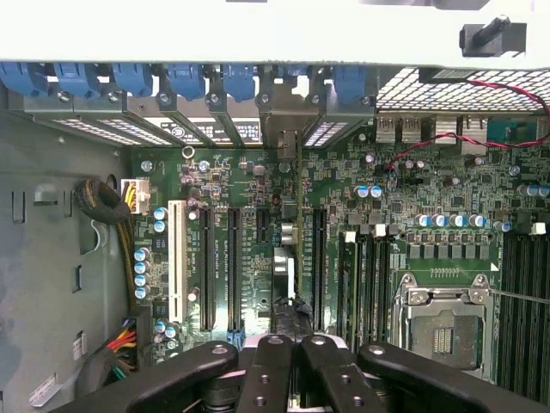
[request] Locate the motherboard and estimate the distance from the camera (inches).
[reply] (259, 223), 9.6 inches
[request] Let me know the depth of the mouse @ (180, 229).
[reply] no mouse visible
